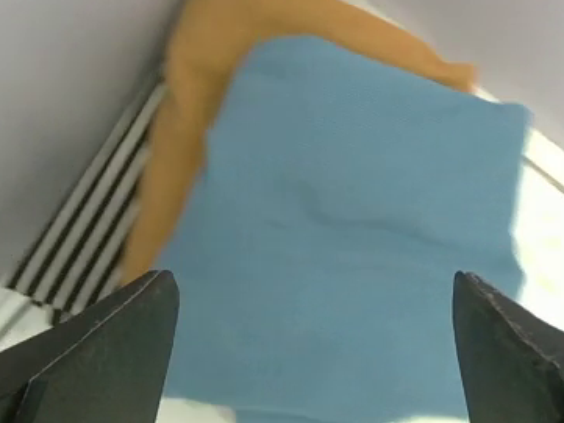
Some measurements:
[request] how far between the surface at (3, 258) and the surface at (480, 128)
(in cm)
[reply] about 26.6cm
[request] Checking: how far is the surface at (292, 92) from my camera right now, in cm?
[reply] about 28.0cm
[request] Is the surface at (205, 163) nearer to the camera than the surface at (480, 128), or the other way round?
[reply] the surface at (205, 163)
